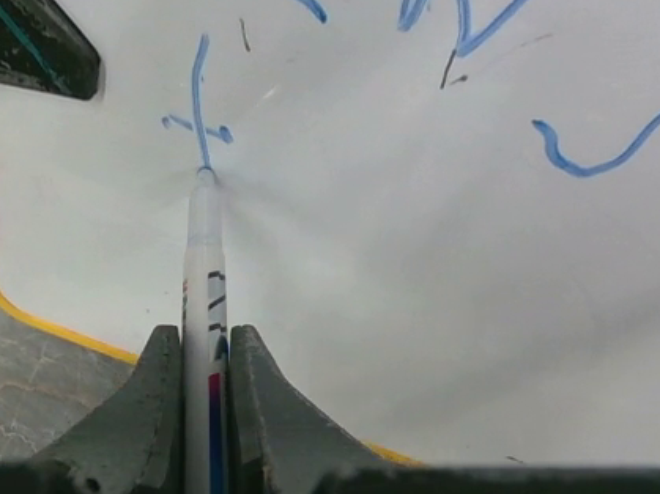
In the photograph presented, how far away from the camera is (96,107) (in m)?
0.18

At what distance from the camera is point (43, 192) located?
7.92 inches

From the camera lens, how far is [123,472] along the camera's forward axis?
0.07 metres

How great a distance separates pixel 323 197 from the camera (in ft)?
0.61

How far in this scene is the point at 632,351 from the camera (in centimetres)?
20.9

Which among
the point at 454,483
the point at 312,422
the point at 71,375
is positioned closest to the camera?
the point at 454,483

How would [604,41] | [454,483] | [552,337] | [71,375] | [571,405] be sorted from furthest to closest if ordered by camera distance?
[71,375]
[571,405]
[552,337]
[604,41]
[454,483]

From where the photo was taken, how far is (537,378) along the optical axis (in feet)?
0.74

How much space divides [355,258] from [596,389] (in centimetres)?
8.7

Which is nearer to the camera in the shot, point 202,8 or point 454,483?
point 454,483

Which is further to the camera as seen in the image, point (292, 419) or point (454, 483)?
point (292, 419)

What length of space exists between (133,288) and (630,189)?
14.9cm

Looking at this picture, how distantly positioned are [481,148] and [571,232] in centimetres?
3.4

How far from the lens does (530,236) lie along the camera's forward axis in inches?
7.30

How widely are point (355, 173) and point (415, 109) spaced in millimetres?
24

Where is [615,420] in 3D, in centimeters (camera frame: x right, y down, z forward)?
(8.9, 5.6, 23.2)

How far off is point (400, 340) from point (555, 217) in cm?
6.6

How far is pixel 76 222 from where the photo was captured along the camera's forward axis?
208 mm

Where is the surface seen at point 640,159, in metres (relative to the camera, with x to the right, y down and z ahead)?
(0.068, -0.019, 0.165)

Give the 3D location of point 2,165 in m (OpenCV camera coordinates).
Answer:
(-0.101, -0.025, 0.196)

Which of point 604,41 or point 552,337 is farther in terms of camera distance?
point 552,337

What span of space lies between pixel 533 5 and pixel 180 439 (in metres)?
0.11

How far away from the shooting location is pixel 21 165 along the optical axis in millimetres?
195
